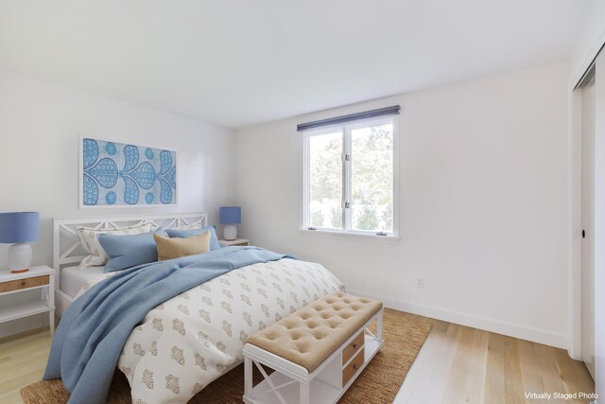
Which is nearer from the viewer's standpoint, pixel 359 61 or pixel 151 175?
pixel 359 61

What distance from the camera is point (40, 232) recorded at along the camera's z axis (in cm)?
285

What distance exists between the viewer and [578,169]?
7.21ft

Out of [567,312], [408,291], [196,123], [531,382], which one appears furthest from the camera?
[196,123]

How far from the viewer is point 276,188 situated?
14.0ft

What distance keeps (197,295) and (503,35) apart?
278 cm

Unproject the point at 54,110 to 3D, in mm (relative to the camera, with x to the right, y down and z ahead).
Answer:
(-2508, -927, 2916)

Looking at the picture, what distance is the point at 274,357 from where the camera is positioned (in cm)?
154

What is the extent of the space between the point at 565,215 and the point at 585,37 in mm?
1332

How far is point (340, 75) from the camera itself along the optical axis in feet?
8.85

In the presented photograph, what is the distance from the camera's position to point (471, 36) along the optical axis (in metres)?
2.07

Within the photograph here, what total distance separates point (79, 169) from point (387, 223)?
3.43 metres

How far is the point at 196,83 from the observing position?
9.54ft

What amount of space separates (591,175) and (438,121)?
1.31m

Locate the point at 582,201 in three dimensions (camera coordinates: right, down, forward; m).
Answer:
(2.11, -0.01, 2.17)

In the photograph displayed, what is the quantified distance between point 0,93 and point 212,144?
2.28 metres

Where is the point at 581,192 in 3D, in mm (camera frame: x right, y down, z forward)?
(2109, -71, 2178)

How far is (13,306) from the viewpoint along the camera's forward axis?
2654mm

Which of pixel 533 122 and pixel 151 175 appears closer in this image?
pixel 533 122

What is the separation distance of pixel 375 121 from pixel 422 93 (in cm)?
56

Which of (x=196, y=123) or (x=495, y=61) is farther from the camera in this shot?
(x=196, y=123)

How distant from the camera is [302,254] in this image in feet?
13.1

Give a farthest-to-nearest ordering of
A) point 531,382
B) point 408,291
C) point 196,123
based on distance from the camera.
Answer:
point 196,123
point 408,291
point 531,382
